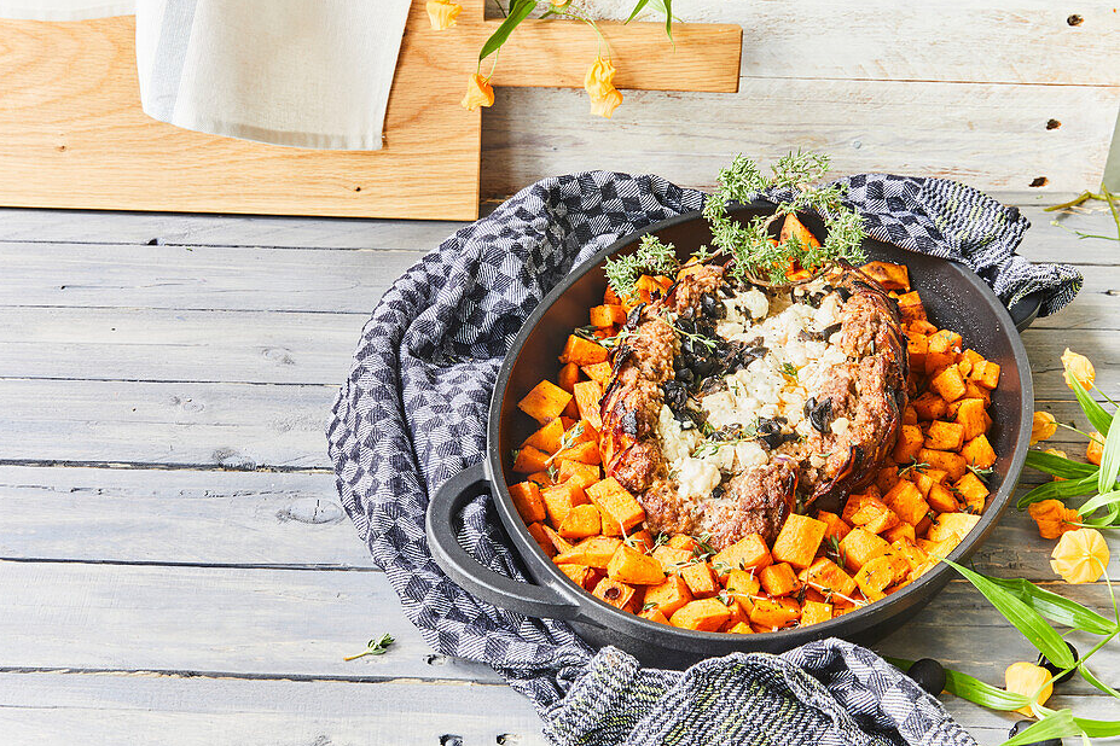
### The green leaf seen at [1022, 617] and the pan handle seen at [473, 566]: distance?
I'd say 0.295 m.

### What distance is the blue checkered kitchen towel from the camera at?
Looks like 0.768 m.

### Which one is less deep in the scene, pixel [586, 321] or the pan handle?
That's the pan handle.

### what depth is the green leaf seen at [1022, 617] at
Roughly 0.791 m.

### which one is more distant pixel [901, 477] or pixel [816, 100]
Pixel [816, 100] is farther.

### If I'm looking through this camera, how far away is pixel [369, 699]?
0.817 m or so.

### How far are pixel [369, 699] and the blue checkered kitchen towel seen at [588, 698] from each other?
Roughly 0.127 m.

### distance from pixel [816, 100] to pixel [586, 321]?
Roughly 0.329 m.

